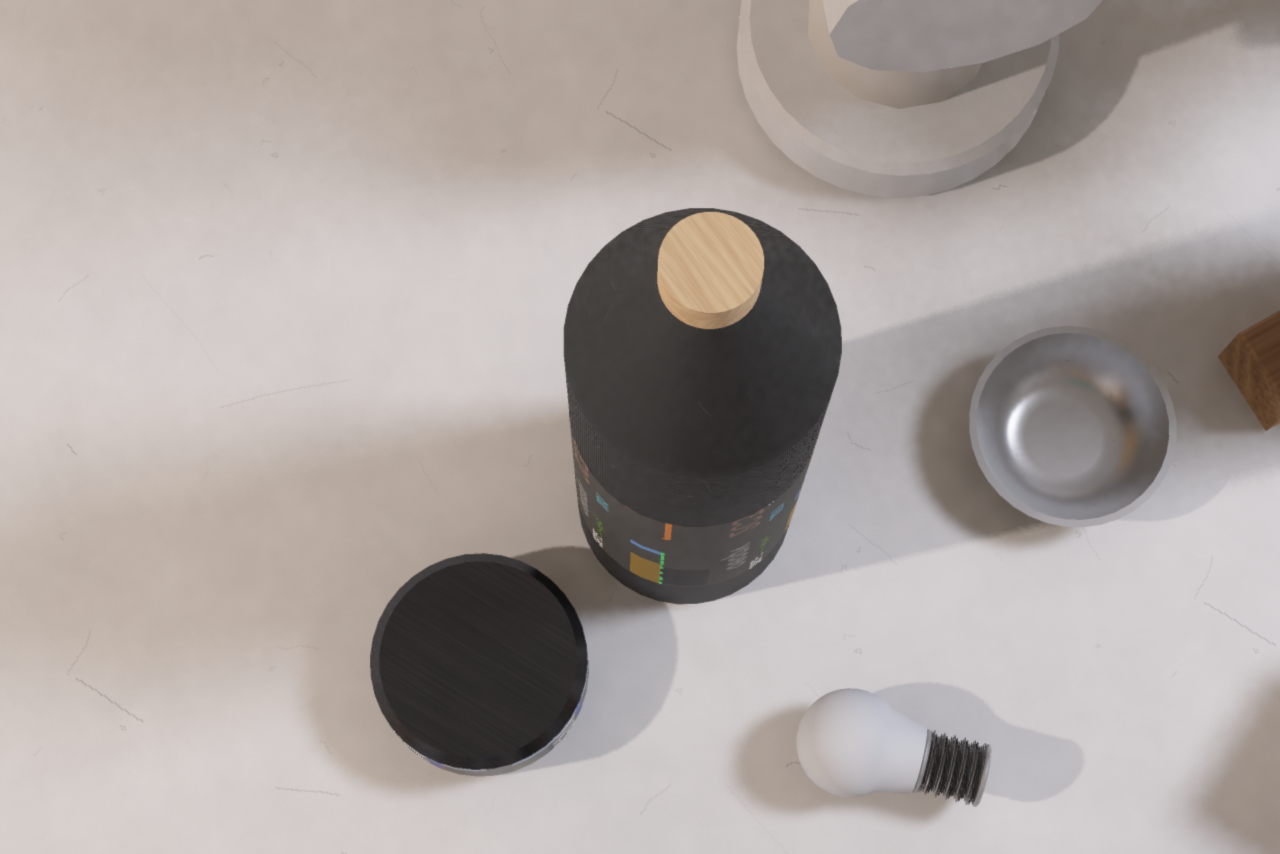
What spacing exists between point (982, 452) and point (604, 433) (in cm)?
26.2

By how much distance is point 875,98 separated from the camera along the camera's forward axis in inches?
38.09

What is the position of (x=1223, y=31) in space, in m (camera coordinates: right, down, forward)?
(0.252, -0.171, 1.018)

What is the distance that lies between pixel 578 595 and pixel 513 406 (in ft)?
0.275

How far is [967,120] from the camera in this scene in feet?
3.183

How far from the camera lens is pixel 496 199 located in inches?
39.28

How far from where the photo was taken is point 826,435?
3.193ft

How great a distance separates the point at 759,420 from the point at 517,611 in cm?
23.1

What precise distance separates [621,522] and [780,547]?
14.0 centimetres

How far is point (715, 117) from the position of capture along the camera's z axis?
1007 millimetres

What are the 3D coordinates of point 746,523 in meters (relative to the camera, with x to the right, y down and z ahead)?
(0.037, 0.034, 0.818)

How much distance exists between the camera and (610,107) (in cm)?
100.8

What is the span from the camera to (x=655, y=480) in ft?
2.454

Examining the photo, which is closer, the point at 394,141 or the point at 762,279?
the point at 762,279

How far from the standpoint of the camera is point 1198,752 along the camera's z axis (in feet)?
3.091

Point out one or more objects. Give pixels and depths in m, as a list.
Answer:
- bowl (1072, 426): 0.971 m
- can (480, 664): 0.914 m

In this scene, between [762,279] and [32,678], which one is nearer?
[762,279]

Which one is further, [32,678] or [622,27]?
[622,27]
